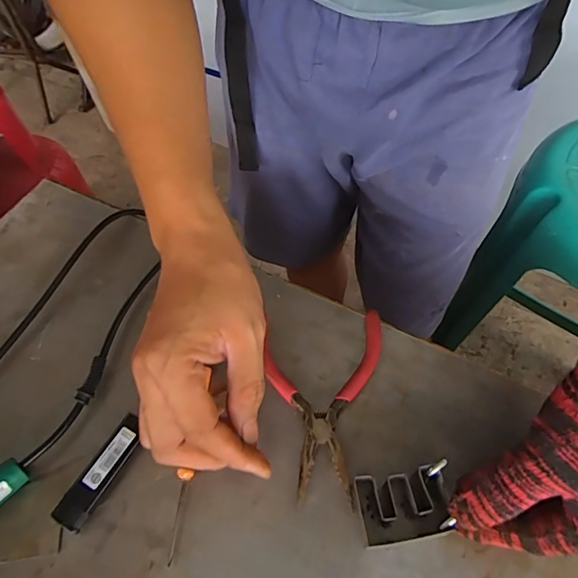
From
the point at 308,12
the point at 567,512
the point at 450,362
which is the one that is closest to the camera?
the point at 567,512

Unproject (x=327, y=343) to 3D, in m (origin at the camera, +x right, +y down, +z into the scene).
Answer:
(0.031, 0.044, 0.358)

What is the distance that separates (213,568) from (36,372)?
0.688ft

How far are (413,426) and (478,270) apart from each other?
0.355m

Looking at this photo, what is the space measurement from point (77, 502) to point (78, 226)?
0.855ft

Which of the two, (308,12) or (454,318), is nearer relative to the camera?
(308,12)

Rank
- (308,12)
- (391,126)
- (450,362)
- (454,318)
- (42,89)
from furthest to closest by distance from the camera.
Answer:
(42,89)
(454,318)
(391,126)
(308,12)
(450,362)

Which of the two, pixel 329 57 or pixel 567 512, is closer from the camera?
pixel 567 512

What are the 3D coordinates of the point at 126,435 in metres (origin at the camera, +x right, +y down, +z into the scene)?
(-0.116, 0.105, 0.319)

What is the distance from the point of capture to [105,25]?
27.3cm

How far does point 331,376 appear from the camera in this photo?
1.124 feet

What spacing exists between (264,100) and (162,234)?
0.860 ft

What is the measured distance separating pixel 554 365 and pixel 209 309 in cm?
111.8

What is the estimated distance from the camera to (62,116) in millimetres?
1819

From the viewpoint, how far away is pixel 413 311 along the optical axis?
1.953 feet

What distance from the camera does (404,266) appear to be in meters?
0.558

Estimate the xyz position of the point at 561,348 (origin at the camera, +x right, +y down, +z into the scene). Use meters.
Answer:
(0.683, 0.151, 1.123)

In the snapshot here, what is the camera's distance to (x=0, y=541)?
29.5 cm

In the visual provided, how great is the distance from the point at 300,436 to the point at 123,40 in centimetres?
28.7

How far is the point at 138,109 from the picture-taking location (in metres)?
0.280

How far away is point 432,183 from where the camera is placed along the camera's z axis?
1.551ft

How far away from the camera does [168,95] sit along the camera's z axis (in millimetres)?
293

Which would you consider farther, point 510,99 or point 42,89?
point 42,89
